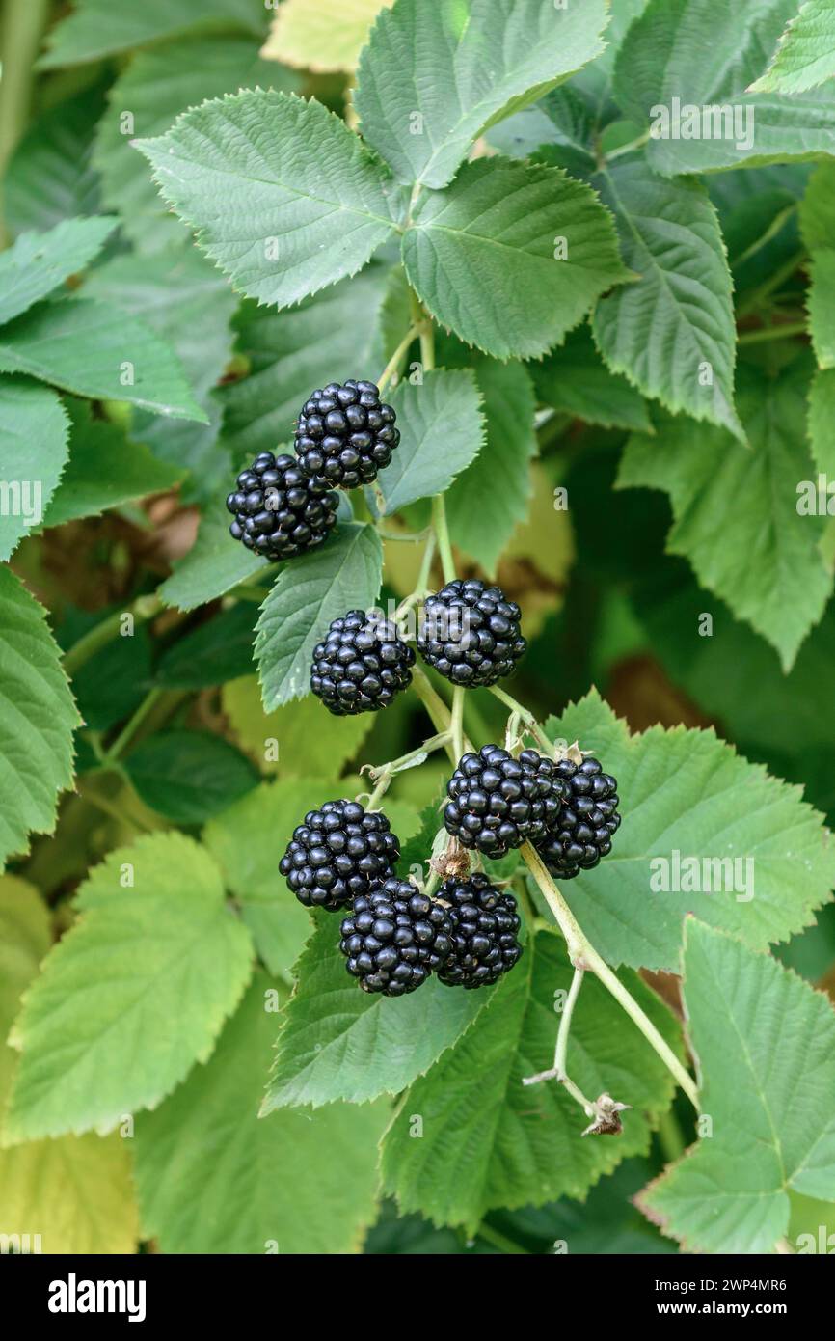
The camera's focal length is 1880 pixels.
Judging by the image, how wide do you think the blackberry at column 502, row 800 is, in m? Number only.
0.021
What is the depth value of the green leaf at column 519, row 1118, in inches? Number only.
15.6
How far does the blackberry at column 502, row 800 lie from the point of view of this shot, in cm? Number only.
32.2
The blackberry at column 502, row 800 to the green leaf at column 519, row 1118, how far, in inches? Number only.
4.0
